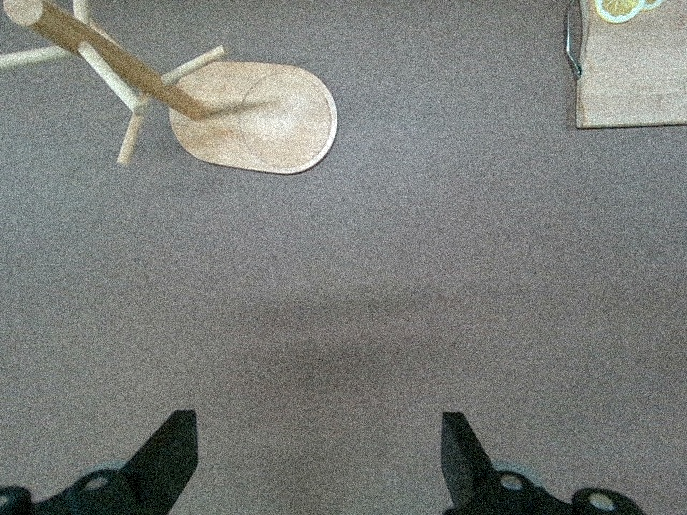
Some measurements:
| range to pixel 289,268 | 57 centimeters |
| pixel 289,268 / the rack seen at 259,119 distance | 20 centimeters |
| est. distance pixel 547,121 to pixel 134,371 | 67 centimeters |
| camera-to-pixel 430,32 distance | 53 centimeters |
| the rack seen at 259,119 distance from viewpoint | 54 centimeters |
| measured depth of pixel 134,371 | 60 centimeters |
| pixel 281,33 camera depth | 53 centimeters |
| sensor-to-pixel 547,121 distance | 54 centimeters |
